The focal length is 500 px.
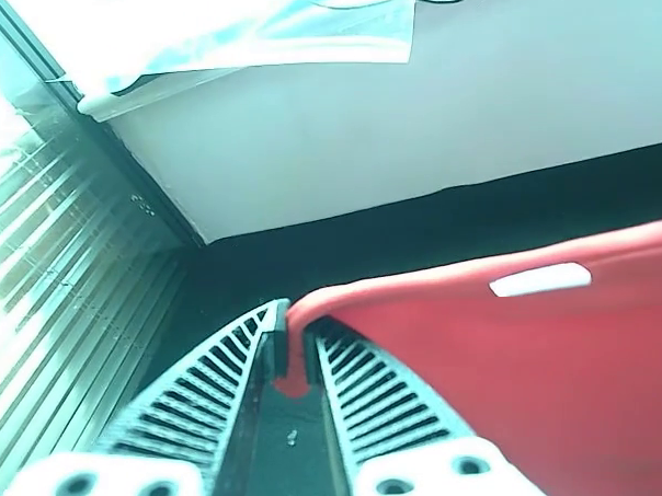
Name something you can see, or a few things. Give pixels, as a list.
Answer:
- slatted window blind (63, 277)

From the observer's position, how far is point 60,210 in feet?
1.955

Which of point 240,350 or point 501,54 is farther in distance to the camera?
point 501,54

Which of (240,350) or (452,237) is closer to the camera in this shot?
(240,350)

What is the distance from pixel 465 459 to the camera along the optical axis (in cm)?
7.9

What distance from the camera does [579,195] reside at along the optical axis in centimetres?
56.7

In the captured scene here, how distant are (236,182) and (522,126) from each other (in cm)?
37.7

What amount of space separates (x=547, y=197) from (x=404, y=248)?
0.174m

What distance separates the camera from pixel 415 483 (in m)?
0.074

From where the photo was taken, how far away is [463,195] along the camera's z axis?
0.648m

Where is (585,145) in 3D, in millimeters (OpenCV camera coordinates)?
(293, -119, 577)

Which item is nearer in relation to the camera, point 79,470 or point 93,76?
point 79,470

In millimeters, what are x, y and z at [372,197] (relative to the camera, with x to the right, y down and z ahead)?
(56, -69, 682)

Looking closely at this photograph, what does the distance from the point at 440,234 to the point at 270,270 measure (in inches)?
9.47

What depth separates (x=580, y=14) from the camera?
47.4cm

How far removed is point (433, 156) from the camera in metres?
0.618

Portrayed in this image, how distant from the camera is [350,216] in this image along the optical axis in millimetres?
712

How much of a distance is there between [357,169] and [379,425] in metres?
0.576
